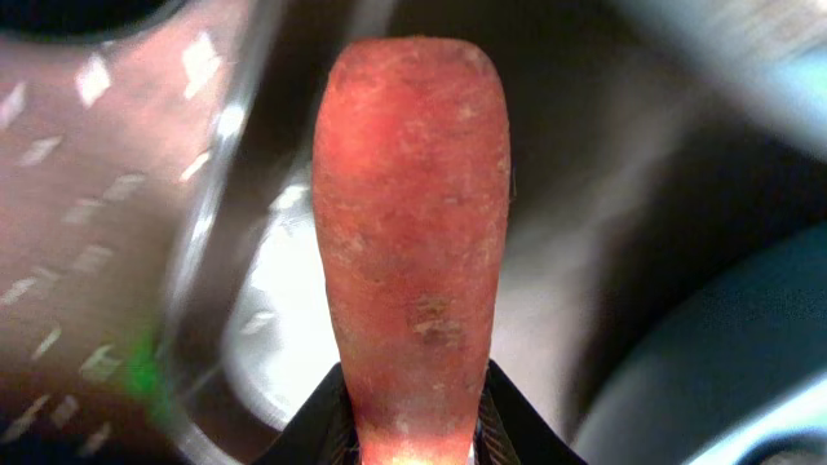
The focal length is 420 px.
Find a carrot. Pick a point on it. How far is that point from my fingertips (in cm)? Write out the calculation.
Where the fingertips would meet: pixel (412, 381), depth ≈ 9.5 cm
Carrot: pixel (411, 156), depth ≈ 5.6 cm
Ahead = object depth − fingertip depth = 5.6 − 9.5 = -3.9 cm
Right of the fingertips ≈ 0.0 cm
Down from the fingertips ≈ -4.4 cm
Straight-line distance = √(ahead² + right² + down²) = √((-3.9)² + 0.0² + (-4.4)²) = 5.9 cm
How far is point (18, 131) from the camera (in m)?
0.091
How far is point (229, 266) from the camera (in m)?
0.107
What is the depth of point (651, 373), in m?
0.105
